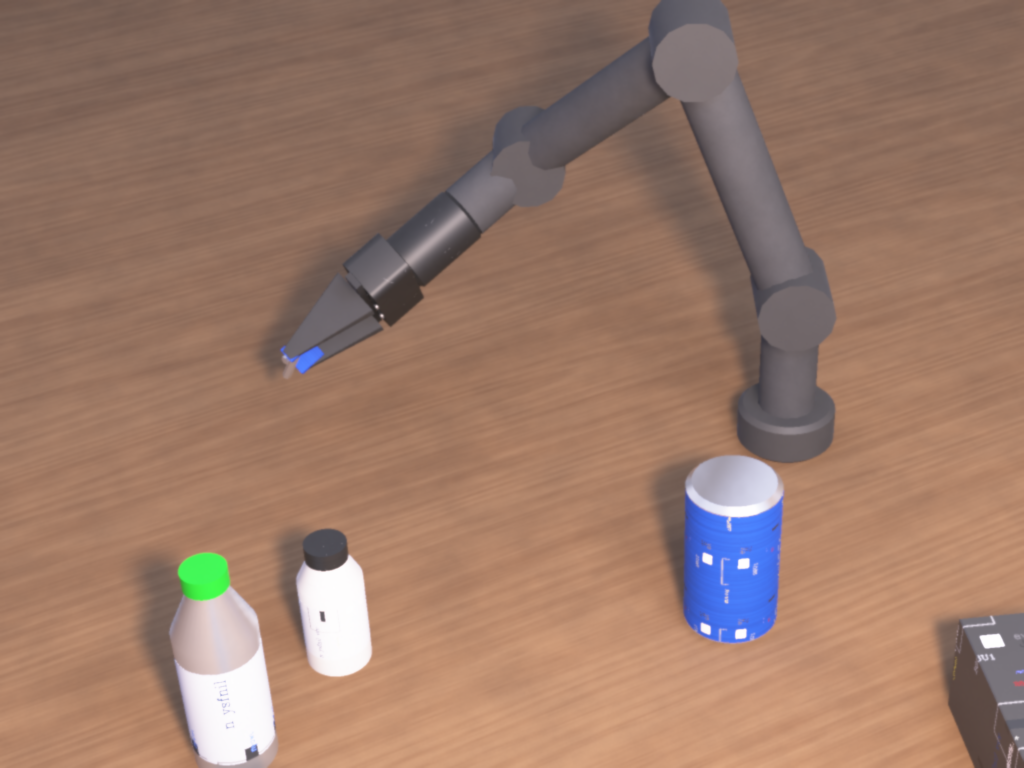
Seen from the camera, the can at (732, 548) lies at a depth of 117 cm.
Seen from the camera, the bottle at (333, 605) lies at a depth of 118 cm.
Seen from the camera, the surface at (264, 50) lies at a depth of 212 cm.
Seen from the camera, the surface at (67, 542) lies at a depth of 135 cm.
